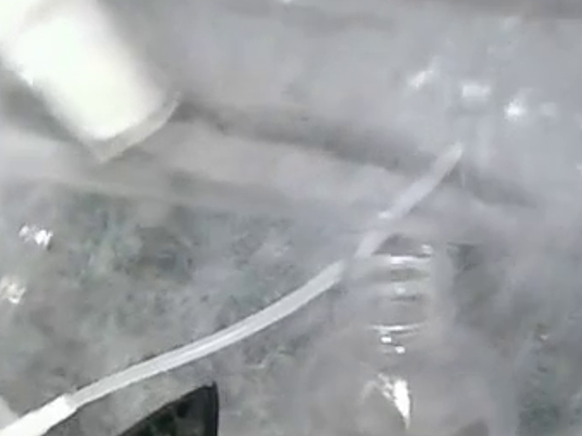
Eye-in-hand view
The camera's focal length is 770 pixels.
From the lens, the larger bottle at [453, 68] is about 0.14 m away.
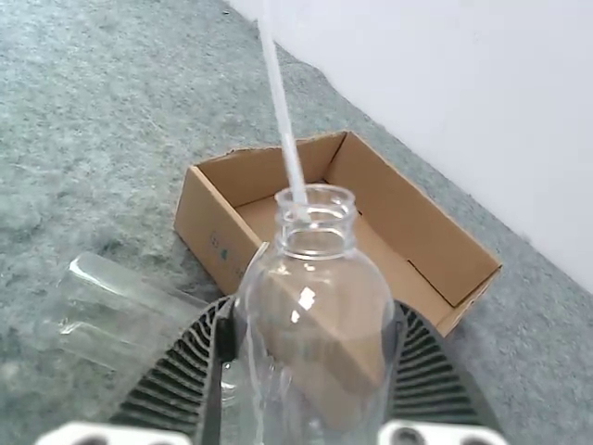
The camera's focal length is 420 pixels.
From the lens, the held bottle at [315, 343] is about 0.11 m away.
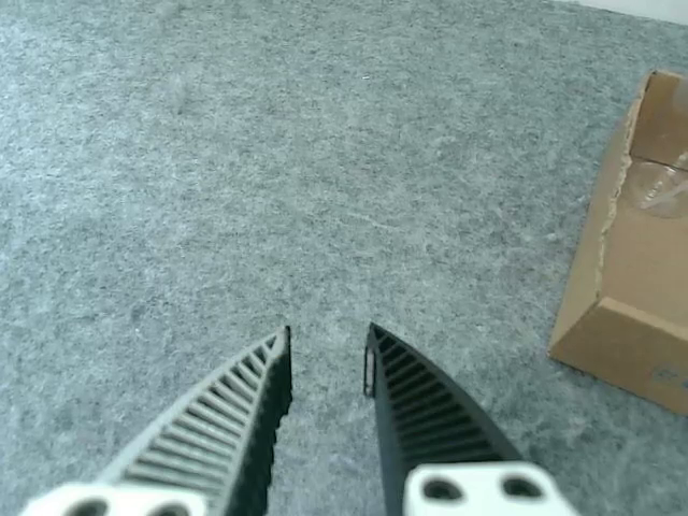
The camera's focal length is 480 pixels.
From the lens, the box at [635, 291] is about 0.21 m away.
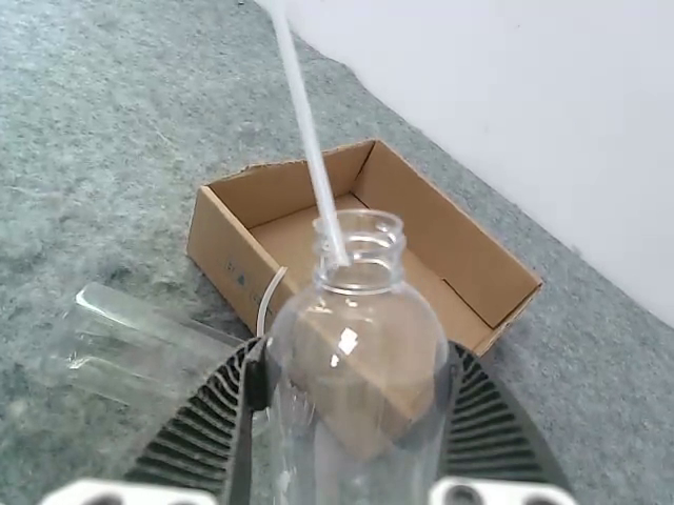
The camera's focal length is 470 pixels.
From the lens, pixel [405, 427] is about 0.11 m away.
